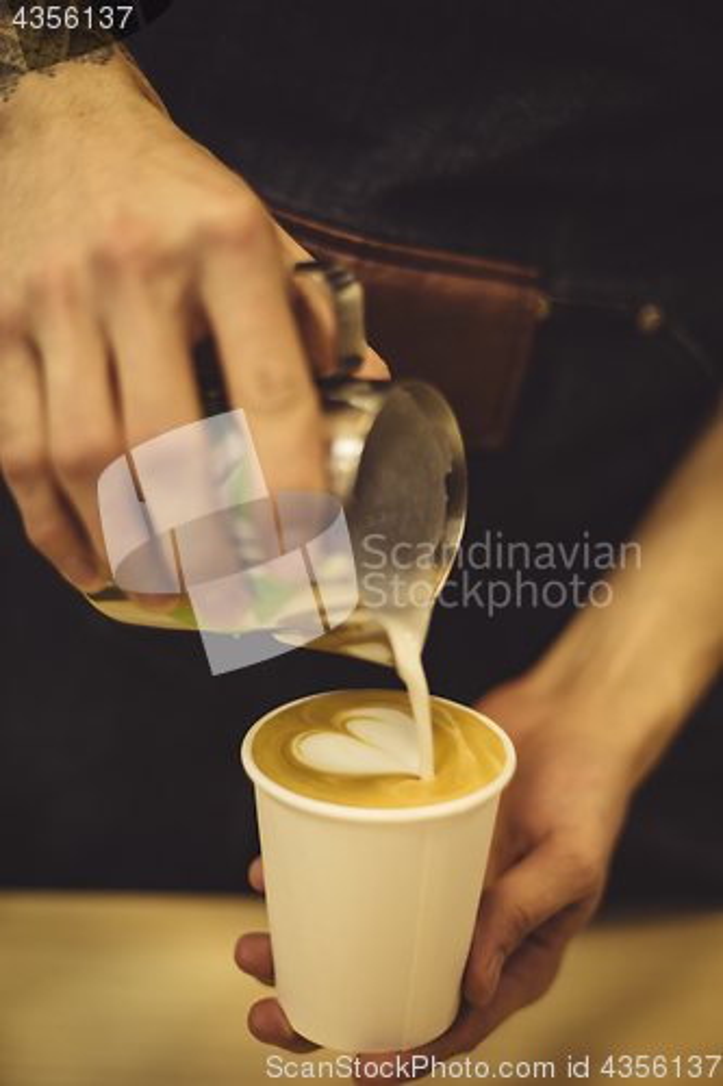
- Any idea how far point (513, 802) is from the stainless steel milk pitcher located at (365, 485) (cm)? Roughly is fine. Leave out the unit.
= 18
- In terms of depth, which comes first from the camera: the stainless steel milk pitcher or point (561, 77)?
= stainless steel milk pitcher
- Checking: how far is the white paper cup from my camera right now (cm)? Roughly is fine. Leave out the unit.
= 31
- Please report the distance between the lens and the cup rim. I need it in cm. Roughly is fine. Leave out the unit.
= 29
- Compared with point (77, 194), is point (513, 802) closer to the camera?
= Nope.
- What is the depth value of point (426, 548) (cm)? Roughly is fine. Leave out the unit.
= 34
